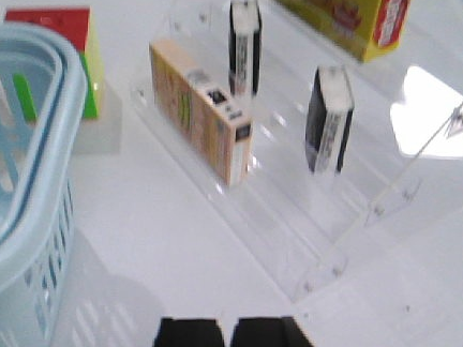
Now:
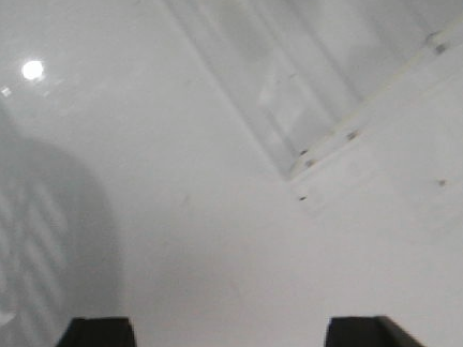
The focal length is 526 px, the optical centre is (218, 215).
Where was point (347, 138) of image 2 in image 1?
[335, 276]
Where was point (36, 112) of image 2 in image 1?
[122, 258]
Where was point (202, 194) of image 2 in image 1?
[231, 311]
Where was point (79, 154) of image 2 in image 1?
[148, 284]
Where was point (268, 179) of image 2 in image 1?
[278, 303]
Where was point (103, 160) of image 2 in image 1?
[164, 288]
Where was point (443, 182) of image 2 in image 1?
[408, 308]
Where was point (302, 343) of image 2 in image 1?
out of view
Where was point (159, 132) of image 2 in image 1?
[202, 271]
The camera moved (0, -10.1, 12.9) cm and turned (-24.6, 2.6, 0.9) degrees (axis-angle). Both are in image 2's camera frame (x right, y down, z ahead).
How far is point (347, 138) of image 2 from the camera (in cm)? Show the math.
Match in image 1: (335, 276)
Lens distortion: small
With the camera's turn undone = (335, 276) rotated by (24.6, -2.6, -0.9) degrees = (314, 43)
Parallax in y = 43 − 138 = -95 px
Pixels from centre = 43 − 215 = -172 px
Depth = (focal length × move down − pixels from centre × move ahead) / parallax = (526 × (-10.1) − (-172) × 12.9) / (-95) = (-5312.6 − (-2218.8)) / (-95) = -3093.8 / (-95) = 32.6 cm
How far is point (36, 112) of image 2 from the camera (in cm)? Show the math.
Match in image 1: (122, 258)
Lens distortion: small
With the camera's turn undone = (122, 258) rotated by (24.6, -2.6, -0.9) degrees = (89, 25)
Parallax in y = 25 − 112 = -87 px
Pixels from centre = 25 − 215 = -190 px
Depth = (focal length × move down − pixels from centre × move ahead) / parallax = (526 × (-10.1) − (-190) × 12.9) / (-87) = (-5312.6 − (-2451)) / (-87) = -2861.6 / (-87) = 32.9 cm
